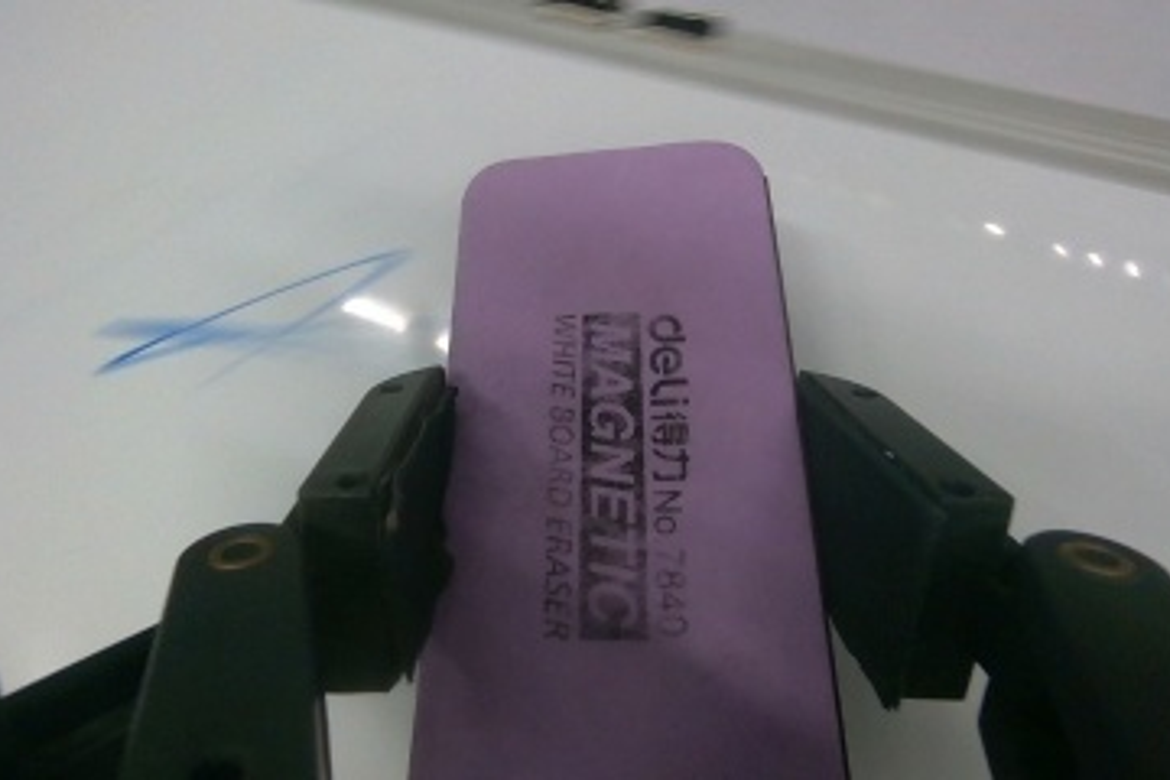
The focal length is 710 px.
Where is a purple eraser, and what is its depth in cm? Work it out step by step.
Pixel: (628, 658)
Edge pixels: (456, 461), (801, 461)
Size in the image = 801 - 456 = 345 px
Real size ~ 4.2 cm
Distance = focal length * real size / size in the image = 710 * 4.2 / 345 = 8.6 cm
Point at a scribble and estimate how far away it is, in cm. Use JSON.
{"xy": [167, 336], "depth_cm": 14.8}
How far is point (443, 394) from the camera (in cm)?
9.2
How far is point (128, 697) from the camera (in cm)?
6.3
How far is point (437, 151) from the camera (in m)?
0.160
